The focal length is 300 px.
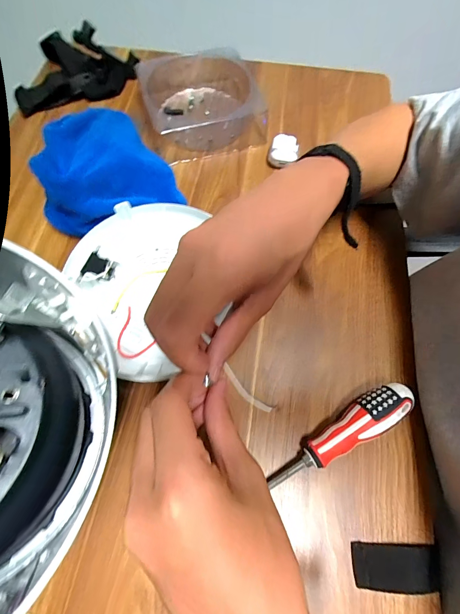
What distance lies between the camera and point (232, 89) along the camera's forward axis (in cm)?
52.1

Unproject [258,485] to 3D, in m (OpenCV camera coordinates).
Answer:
(0.016, 0.101, 0.168)

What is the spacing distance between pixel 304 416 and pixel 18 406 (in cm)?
24.6

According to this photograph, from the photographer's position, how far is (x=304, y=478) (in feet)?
0.939

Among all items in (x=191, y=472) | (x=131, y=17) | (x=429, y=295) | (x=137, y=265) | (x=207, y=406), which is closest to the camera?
(x=191, y=472)

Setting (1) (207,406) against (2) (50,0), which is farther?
(2) (50,0)

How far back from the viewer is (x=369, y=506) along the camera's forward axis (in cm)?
27.6

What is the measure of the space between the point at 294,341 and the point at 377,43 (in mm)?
375

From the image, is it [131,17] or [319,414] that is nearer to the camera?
[319,414]

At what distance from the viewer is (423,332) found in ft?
1.024

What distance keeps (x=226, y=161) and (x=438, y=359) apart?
0.368m

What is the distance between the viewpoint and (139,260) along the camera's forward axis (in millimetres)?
359

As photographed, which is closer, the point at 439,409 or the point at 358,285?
the point at 439,409

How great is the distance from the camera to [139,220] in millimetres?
356

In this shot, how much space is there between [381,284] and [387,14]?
288 millimetres

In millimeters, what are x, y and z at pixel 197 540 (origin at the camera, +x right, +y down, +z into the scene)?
(-13, 96, 123)

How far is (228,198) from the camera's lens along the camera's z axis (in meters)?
0.414

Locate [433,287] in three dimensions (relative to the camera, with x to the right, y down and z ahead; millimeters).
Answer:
(210, -20, 307)

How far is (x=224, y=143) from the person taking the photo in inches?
18.61

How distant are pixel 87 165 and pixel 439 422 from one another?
434 millimetres

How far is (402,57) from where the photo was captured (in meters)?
0.387

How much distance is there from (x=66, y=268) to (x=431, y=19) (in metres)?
0.490

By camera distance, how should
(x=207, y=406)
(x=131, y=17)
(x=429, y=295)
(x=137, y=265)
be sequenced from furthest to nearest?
(x=131, y=17) → (x=137, y=265) → (x=429, y=295) → (x=207, y=406)
